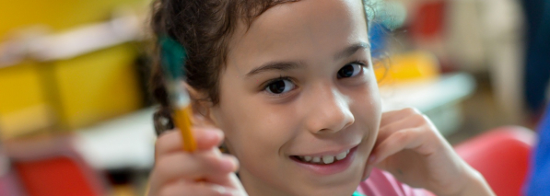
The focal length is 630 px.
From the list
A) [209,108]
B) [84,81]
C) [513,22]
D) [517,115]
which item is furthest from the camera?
[84,81]

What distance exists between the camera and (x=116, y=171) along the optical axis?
2.57 meters

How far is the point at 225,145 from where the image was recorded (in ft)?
1.83

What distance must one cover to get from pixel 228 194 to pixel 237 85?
0.14 m

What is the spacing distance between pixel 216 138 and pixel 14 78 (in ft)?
17.2

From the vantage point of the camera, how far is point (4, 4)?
5139 mm

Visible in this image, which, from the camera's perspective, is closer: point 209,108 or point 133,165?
point 209,108

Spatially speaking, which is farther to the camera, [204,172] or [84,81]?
[84,81]

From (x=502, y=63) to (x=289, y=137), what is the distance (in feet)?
10.9

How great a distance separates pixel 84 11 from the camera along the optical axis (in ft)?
18.0

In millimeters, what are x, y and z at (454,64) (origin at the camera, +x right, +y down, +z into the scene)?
(1268, -235, 4479)

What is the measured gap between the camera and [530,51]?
2.38 meters

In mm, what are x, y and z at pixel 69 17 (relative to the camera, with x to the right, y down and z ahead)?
(-1814, -708, 5456)

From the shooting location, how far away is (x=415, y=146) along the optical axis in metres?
0.61

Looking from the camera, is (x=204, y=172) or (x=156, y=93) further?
(x=156, y=93)

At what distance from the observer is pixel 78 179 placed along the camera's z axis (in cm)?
215

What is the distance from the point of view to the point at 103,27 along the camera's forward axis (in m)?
3.18

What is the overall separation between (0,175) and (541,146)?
6.17 feet

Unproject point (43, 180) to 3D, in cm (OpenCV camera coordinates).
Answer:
(-81, 29, 216)

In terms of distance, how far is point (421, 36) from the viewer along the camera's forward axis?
15.8 ft

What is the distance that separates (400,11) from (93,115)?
3.87 meters

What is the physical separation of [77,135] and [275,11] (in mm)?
2585

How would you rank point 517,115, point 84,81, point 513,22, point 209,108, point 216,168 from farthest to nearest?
point 84,81 → point 513,22 → point 517,115 → point 209,108 → point 216,168
